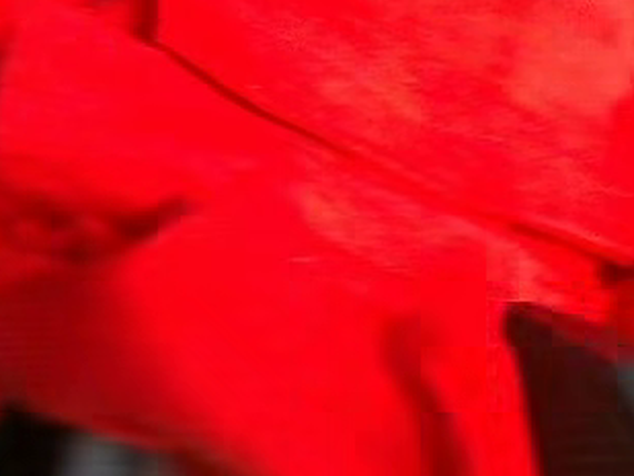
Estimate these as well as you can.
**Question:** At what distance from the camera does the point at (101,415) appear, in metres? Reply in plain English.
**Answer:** In camera coordinates, the point at (101,415) has a depth of 0.070 m.

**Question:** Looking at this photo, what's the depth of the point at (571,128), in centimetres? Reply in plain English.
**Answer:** The point at (571,128) has a depth from the camera of 14.1 cm.

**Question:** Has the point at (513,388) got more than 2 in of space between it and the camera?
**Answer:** Yes

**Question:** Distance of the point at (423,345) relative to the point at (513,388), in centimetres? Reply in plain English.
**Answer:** A straight line from the point at (513,388) to the point at (423,345) would be 1.3 cm long.

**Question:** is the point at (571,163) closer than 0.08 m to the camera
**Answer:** No

